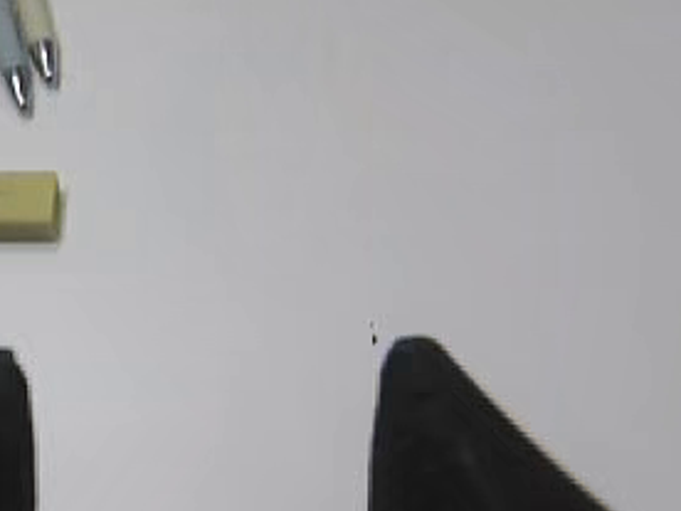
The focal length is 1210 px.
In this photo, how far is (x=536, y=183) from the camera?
1.347ft

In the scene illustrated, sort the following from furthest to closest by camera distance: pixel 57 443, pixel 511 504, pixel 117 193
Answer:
pixel 117 193 > pixel 57 443 > pixel 511 504

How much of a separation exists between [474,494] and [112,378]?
281 mm

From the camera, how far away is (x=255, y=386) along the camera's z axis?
36.4cm

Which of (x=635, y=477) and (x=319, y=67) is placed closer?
(x=635, y=477)

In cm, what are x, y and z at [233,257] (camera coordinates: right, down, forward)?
(-3.4, 0.1, 38.7)

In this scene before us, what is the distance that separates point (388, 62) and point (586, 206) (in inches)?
3.39

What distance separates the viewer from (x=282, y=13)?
44.4 cm

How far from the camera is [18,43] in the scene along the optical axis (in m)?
0.420

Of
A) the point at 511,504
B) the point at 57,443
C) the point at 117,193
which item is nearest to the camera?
the point at 511,504

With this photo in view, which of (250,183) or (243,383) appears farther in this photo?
(250,183)

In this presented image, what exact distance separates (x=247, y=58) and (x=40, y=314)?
0.124m

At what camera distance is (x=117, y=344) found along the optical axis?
0.367 m

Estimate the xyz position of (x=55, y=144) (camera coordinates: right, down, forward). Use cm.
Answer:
(-9.7, -3.8, 40.4)

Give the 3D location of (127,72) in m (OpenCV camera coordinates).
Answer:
(-0.076, -0.065, 0.424)

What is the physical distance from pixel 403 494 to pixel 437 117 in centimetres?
32.2

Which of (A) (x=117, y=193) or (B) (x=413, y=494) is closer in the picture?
(B) (x=413, y=494)

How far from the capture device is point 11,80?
1.345 feet

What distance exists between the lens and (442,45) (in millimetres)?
440

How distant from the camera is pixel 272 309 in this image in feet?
1.239

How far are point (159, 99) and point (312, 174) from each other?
6.1 cm

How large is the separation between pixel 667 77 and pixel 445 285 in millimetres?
121

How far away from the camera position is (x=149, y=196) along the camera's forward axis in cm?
39.7
